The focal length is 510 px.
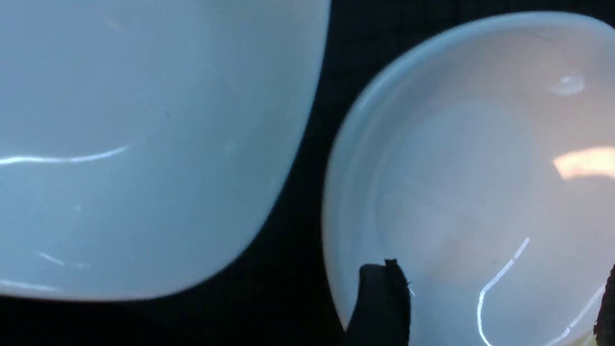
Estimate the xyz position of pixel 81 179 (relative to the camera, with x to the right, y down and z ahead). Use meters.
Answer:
(-0.066, 0.002, 0.151)

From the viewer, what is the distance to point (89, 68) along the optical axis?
0.479 feet

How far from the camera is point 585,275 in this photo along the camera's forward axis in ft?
0.588

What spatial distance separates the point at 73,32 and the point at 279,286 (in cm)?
10.3

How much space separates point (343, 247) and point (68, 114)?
0.088 m

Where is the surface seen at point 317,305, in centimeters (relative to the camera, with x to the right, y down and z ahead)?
(0.4, 4.9, 18.6)

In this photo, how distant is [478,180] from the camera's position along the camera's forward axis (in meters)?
0.180

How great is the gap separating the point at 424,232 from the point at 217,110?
8.2cm

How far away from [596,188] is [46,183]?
18.1 cm

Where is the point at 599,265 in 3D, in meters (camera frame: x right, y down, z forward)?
(0.104, 0.033, 0.179)

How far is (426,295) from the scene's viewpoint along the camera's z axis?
6.92 inches

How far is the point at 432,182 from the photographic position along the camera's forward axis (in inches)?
6.87

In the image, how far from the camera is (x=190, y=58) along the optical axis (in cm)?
15.4

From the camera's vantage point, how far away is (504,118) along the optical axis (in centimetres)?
17.6

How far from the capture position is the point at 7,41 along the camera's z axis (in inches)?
5.42

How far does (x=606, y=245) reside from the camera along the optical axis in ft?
0.587

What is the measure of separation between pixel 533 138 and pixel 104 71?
0.143 metres

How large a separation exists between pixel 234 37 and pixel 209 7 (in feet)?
0.036
